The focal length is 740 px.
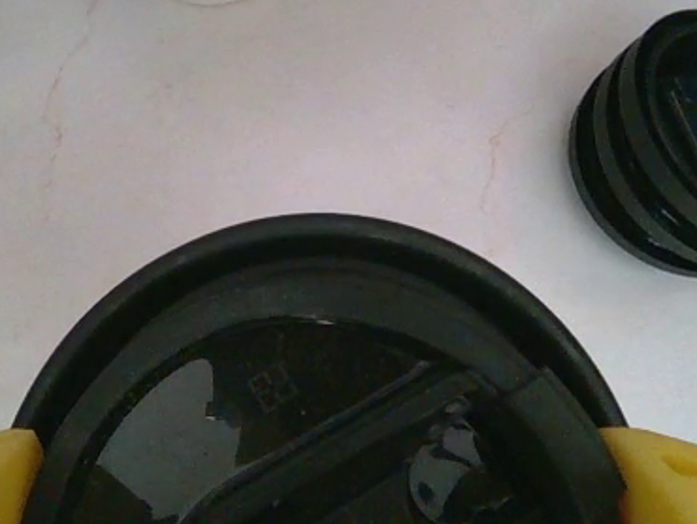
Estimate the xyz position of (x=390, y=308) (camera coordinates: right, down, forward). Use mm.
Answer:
(5, 5, 92)

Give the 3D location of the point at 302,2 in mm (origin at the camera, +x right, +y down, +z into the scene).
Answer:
(-18, -103, 287)

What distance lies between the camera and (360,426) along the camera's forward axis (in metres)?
0.088

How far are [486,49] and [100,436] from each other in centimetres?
24.8

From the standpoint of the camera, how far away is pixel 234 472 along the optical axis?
0.289 ft

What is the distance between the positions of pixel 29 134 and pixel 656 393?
244mm

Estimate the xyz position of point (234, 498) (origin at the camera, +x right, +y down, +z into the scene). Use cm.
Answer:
(-1.3, 2.6, 8.5)

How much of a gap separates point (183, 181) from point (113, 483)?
18.7 cm

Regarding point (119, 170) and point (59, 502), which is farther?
point (119, 170)

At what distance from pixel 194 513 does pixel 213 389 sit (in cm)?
1.4

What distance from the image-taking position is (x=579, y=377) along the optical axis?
0.098 metres

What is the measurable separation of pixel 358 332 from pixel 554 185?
214 mm

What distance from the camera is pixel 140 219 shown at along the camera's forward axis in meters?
0.258

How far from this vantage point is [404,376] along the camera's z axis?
0.090 metres

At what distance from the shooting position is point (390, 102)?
284 mm

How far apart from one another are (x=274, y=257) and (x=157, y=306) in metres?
0.017

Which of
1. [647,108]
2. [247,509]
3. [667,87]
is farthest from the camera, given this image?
[667,87]

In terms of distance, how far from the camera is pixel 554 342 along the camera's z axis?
0.325 feet

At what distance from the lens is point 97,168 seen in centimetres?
26.0

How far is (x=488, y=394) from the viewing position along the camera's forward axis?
8.7cm

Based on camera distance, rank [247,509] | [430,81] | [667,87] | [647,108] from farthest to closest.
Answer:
1. [430,81]
2. [667,87]
3. [647,108]
4. [247,509]

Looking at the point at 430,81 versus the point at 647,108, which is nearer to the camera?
the point at 647,108

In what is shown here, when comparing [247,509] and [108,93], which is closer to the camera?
[247,509]
